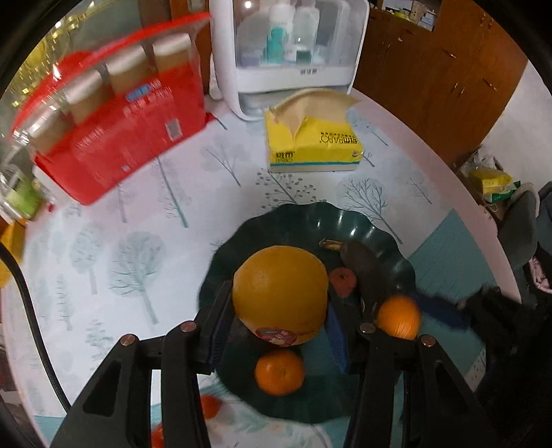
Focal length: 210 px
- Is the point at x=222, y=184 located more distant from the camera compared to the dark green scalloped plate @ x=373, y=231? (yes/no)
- yes
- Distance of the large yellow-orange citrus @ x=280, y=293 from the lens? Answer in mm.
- 83 millimeters
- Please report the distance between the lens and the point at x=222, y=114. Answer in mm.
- 351 millimeters
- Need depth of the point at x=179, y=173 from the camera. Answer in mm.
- 283 millimeters
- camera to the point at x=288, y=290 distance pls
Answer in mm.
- 84 millimeters
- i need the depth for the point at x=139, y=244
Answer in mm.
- 232 millimeters
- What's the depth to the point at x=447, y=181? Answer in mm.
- 312 millimeters
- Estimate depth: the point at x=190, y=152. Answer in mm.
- 303 millimeters
